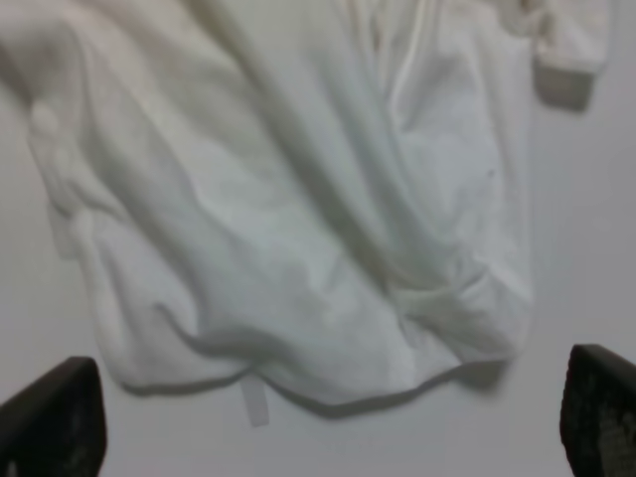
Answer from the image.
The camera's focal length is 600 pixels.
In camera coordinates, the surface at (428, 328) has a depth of 30.8 centimetres.
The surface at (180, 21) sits 29.3 centimetres from the camera.
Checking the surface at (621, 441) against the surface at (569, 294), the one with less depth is the surface at (621, 441).
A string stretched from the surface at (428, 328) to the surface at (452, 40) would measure 15.6 centimetres.
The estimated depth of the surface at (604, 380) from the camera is 10.9 centimetres.
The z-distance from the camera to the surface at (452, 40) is 33.0 centimetres.
